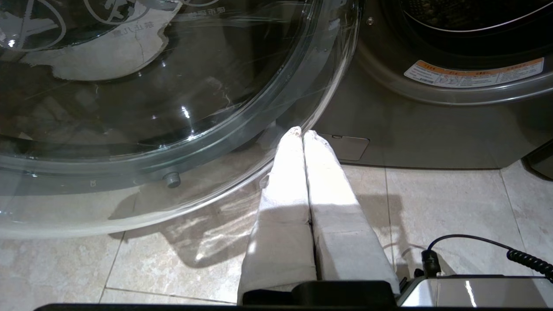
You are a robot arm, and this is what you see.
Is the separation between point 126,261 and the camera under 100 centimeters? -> Yes
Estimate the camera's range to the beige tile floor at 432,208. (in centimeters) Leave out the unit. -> 75.1
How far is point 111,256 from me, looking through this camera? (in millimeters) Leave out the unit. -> 681
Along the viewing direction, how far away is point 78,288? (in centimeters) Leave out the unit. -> 64.4
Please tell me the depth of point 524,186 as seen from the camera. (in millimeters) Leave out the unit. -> 785
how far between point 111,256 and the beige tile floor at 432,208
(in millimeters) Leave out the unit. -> 829
